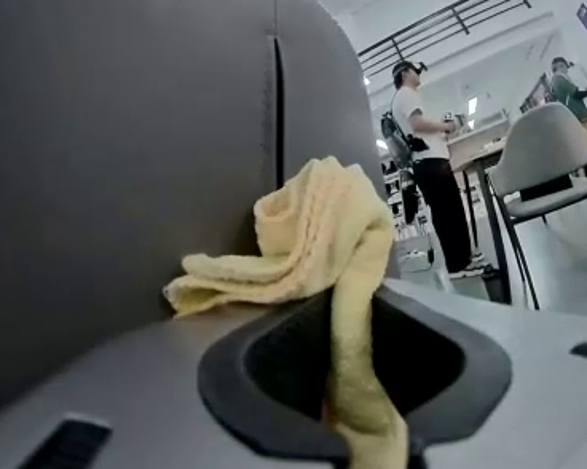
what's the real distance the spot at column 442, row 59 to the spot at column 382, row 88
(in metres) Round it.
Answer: About 1.27 metres apart.
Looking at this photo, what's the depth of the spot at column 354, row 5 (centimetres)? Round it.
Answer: 384 centimetres or so.
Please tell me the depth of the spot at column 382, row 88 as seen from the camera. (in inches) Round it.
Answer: Depth: 147 inches.
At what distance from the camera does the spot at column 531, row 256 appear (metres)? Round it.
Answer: That's 1.23 metres.
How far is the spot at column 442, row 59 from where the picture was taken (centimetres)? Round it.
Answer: Depth: 289 centimetres.
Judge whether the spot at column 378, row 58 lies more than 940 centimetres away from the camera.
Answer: no
